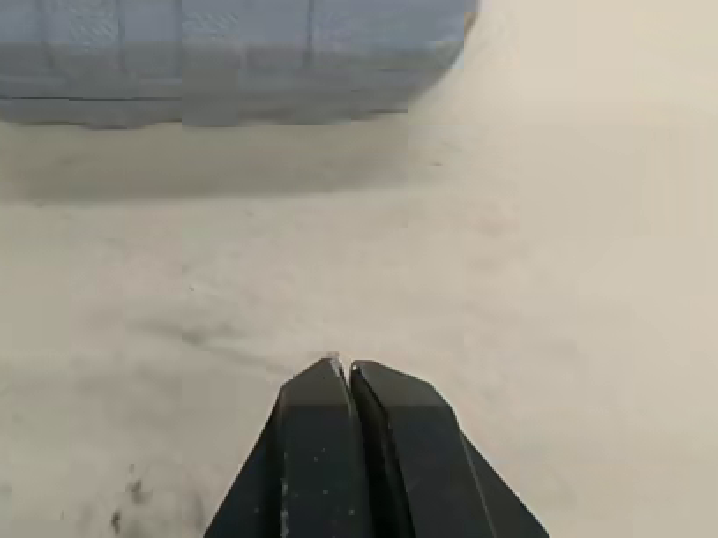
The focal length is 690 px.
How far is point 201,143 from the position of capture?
19.2 cm

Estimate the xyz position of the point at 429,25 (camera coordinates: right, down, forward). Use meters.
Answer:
(0.018, -0.063, 0.186)

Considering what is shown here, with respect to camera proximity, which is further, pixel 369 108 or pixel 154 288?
pixel 369 108

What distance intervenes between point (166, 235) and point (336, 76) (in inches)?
2.50

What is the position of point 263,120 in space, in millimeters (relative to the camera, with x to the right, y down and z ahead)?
(-27, -42, 197)

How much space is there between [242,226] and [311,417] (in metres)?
0.13

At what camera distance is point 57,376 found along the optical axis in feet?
0.57

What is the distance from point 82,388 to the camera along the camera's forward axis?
17.5cm

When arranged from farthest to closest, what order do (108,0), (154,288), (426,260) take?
1. (426,260)
2. (154,288)
3. (108,0)

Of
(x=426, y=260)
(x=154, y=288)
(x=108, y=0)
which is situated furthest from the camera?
(x=426, y=260)

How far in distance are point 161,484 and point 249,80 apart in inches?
4.32

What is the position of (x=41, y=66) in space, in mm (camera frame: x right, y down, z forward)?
(-74, -47, 158)

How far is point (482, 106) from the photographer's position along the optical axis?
217 mm

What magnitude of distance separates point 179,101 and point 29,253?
5.8 cm

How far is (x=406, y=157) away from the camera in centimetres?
20.9

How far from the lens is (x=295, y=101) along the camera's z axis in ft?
0.66

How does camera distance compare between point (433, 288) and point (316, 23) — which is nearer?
point (316, 23)

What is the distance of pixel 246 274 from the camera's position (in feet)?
0.63

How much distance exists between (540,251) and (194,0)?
12.1 cm

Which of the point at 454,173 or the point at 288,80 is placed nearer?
the point at 288,80

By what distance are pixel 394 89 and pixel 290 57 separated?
0.127ft

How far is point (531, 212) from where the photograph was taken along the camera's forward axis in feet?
0.71

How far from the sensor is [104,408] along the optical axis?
0.577 feet
